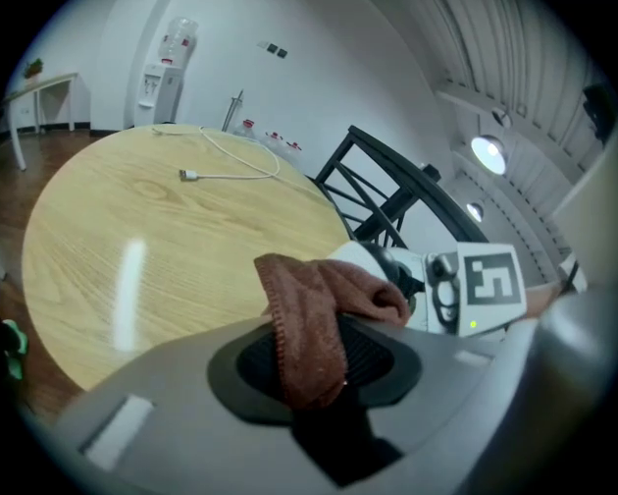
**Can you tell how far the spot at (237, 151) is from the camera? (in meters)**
About 0.292 meters.

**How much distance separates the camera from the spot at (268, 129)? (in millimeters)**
1279 millimeters, roughly.

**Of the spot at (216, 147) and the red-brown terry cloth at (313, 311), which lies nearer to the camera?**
I'd say the red-brown terry cloth at (313, 311).

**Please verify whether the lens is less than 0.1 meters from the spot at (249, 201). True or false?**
false

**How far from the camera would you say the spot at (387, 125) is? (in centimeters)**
141.6 centimeters or so.

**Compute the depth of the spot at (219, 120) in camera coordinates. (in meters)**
Maybe 1.045 meters.

